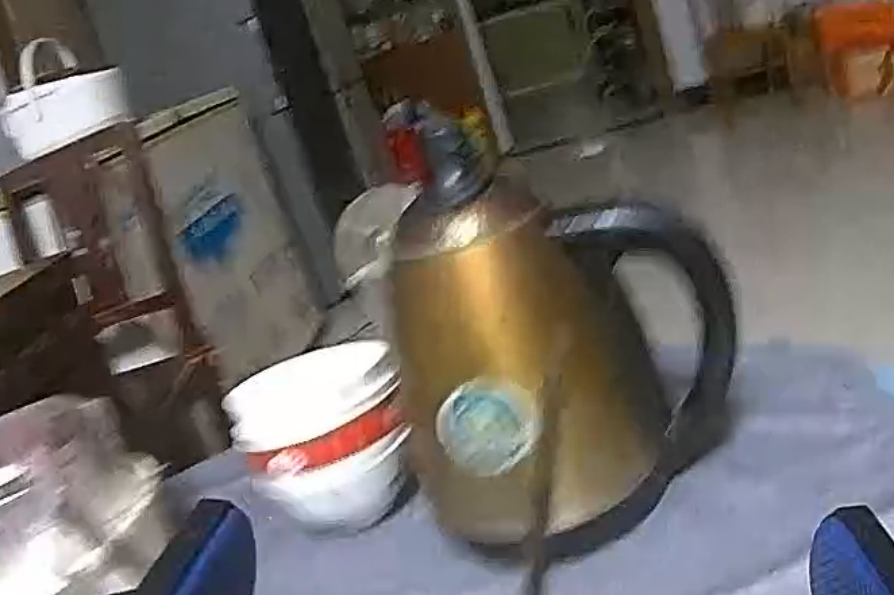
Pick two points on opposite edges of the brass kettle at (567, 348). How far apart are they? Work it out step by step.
Physical size ≈ 19.5 cm
Edges: (394, 325), (731, 371)
Size in pixels = √((731 − 394)² + (371 − 325)²) = 340 px
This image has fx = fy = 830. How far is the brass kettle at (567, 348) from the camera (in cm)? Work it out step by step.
Depth = focal length × physical size / size in pixels = 830 × 19.5 / 340 = 47.6 cm
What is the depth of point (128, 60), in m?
2.684
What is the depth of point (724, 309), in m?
0.456
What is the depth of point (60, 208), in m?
1.505
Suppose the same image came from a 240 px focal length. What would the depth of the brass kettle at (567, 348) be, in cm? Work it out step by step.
Depth = focal length × physical size / size in pixels = 240 × 19.5 / 340 = 13.8 cm
